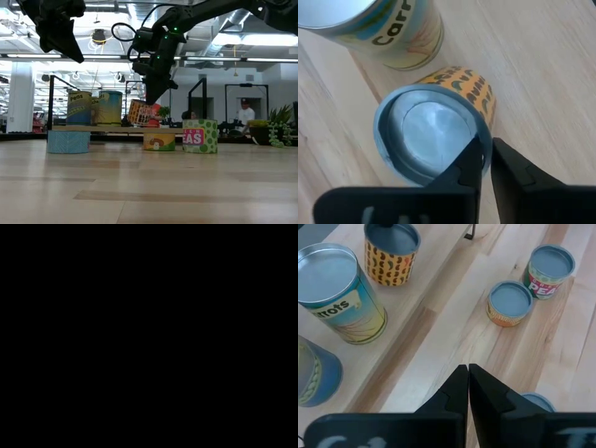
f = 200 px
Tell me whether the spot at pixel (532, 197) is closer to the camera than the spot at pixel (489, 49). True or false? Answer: True
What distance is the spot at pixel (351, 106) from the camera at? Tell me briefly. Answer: Somewhere near 235 mm.
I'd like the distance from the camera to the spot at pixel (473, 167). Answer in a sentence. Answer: Its depth is about 71 mm.
